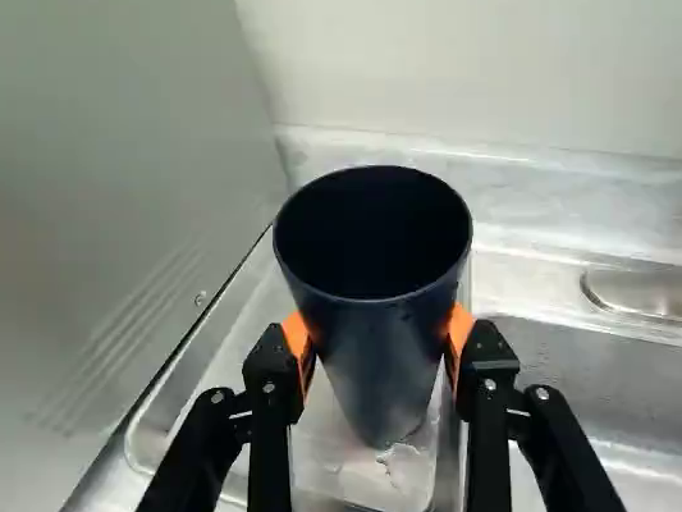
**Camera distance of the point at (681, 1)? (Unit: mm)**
197 mm

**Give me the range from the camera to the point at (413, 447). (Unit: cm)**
21.4 cm

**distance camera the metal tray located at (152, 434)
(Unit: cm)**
24.3 cm

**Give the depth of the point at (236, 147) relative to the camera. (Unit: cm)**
29.9 cm

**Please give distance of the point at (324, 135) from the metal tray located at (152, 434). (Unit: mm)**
336 mm

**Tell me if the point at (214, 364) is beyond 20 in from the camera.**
No

